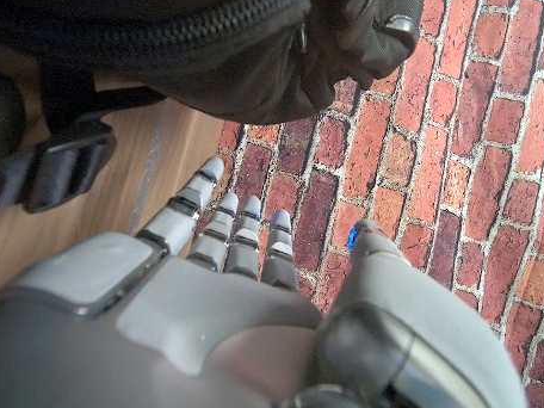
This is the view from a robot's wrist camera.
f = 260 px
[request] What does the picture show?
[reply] A robotic hand is near a dark zippered bag on a brick-patterned and wood-look surface.
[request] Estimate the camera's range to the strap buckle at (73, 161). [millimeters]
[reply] Roughly 104 millimetres from the viewpoint.
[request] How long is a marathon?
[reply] About 42.2 km
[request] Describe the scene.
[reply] A white and grey robotic hand reaches out over a surface with a red brick pattern. A dark fabric bag with a zipper is at the top, and a black strap with a plastic buckle is at the left. Part of a brown wood-look surface shows beside the brick pattern.
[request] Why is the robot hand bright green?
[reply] It isn't green; it's white and grey.
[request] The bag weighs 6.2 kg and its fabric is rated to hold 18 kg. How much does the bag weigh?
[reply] 6.2 kg
